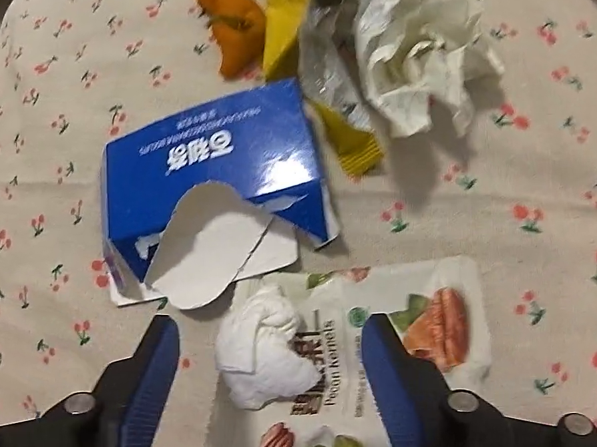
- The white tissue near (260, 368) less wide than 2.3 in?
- yes
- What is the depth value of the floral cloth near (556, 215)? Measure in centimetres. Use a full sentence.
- The estimated depth of the floral cloth near (556, 215) from the camera is 13.9 cm.
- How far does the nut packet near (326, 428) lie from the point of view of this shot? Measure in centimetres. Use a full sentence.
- From the viewpoint of this photo, the nut packet near (326, 428) is 12.0 cm away.
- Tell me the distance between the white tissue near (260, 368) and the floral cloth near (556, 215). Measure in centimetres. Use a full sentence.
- The actual distance between the white tissue near (260, 368) and the floral cloth near (556, 215) is close to 13.0 cm.
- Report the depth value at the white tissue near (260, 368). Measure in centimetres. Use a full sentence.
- The camera is separated from the white tissue near (260, 368) by 12.7 cm.
